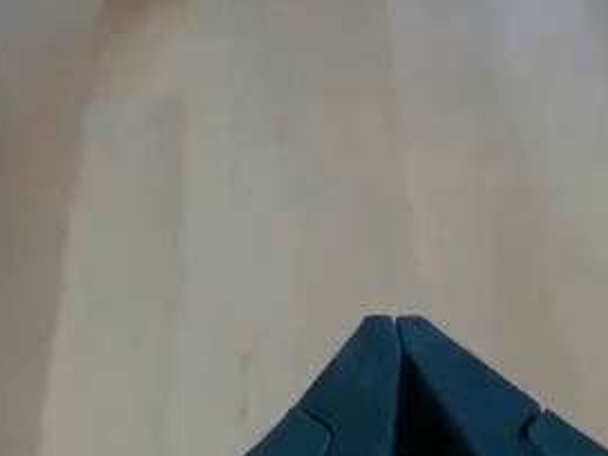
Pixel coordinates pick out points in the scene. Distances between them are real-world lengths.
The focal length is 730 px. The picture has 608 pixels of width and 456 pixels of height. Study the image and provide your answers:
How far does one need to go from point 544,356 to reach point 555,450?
0.645 ft

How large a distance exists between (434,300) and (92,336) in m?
0.129

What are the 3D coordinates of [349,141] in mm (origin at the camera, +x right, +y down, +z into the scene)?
(20, -37, 308)

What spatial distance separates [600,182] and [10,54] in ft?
0.922

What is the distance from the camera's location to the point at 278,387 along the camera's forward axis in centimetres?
25.7

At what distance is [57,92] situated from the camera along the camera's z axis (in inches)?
13.49

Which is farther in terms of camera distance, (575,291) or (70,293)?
(70,293)

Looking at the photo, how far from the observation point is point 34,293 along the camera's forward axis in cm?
28.9

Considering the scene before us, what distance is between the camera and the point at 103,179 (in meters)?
0.314

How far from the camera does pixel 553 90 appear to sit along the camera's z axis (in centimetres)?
30.9

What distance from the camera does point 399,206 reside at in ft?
0.947

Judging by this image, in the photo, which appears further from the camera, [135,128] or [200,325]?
[135,128]

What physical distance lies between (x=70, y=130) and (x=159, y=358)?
123 millimetres

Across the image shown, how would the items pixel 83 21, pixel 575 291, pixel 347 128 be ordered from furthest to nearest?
pixel 83 21, pixel 347 128, pixel 575 291

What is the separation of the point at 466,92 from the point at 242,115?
9.9 centimetres

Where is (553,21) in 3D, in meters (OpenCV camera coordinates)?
(0.115, -0.095, 0.329)

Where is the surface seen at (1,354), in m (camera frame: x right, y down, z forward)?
(-0.114, 0.048, 0.277)

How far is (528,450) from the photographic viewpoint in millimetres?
66

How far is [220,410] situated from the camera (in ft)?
0.838

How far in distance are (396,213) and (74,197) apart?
0.447ft

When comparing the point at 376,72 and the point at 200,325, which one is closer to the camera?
the point at 200,325

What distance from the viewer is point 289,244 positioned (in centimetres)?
28.6

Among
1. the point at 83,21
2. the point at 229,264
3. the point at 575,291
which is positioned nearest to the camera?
the point at 575,291
